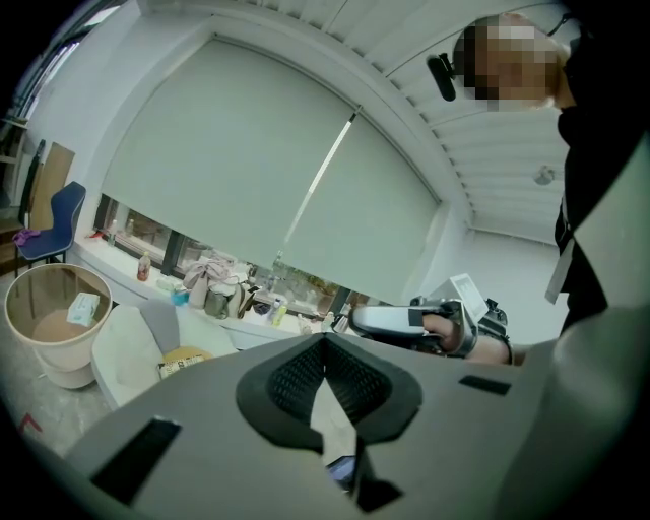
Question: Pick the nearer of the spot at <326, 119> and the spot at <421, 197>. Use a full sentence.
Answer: Measured from the camera, the closer of the spot at <326, 119> and the spot at <421, 197> is the spot at <326, 119>.

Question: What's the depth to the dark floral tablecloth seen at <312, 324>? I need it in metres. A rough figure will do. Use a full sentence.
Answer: I can't find the dark floral tablecloth in this picture.

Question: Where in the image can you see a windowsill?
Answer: <255, 317>

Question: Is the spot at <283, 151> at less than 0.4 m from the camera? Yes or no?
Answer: no

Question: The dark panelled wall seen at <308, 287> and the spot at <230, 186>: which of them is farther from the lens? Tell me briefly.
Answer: I can't spot any dark panelled wall.

